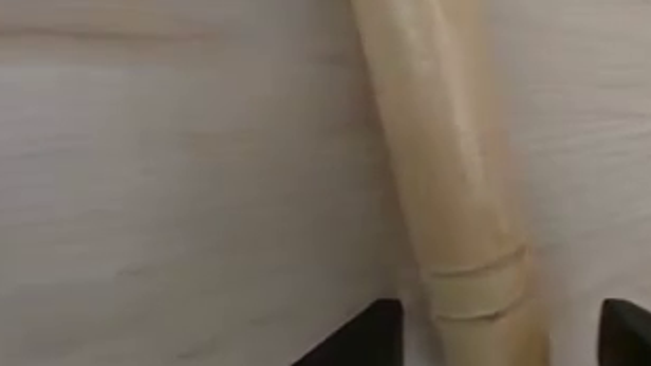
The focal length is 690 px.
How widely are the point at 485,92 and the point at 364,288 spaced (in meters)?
0.04

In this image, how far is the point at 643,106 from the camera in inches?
4.35

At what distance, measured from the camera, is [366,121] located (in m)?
0.11

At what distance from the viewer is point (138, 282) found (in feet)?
0.35

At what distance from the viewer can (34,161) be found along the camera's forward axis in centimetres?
10.3

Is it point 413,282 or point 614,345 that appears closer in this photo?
point 614,345

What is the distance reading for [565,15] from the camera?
10.8 cm

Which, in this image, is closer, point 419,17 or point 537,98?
point 419,17

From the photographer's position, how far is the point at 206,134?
105mm

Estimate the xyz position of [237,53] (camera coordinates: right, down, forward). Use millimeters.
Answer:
(-12, -19, 104)

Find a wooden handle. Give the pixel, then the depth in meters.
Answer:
[428,100], 0.090 meters

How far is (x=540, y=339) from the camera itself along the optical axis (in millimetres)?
98

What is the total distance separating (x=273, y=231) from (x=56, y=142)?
33mm

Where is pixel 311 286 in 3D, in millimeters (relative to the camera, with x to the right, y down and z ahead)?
(-2, 16, 108)

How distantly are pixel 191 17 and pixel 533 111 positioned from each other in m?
0.06

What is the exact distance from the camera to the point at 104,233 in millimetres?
105

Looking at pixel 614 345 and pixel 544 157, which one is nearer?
pixel 614 345

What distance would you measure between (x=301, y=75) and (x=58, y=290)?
4.8 cm
